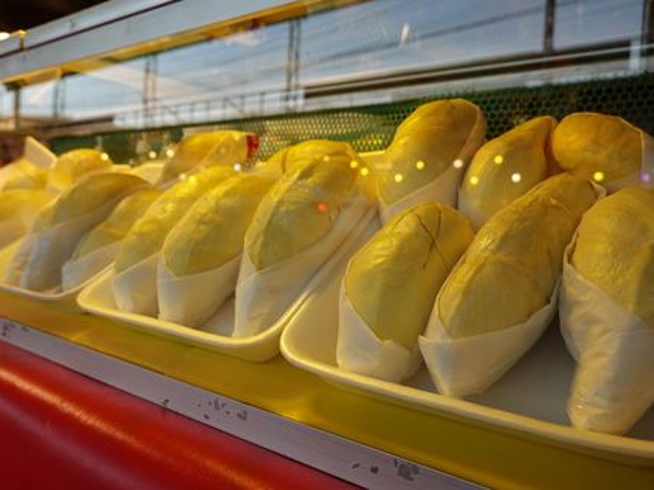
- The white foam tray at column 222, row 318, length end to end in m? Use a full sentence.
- The estimated length of the white foam tray at column 222, row 318 is 0.229 metres.
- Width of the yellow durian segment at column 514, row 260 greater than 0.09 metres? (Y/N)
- N
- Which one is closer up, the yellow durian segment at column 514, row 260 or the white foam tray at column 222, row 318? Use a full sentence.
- Of the yellow durian segment at column 514, row 260 and the white foam tray at column 222, row 318, nearest the camera position is the yellow durian segment.
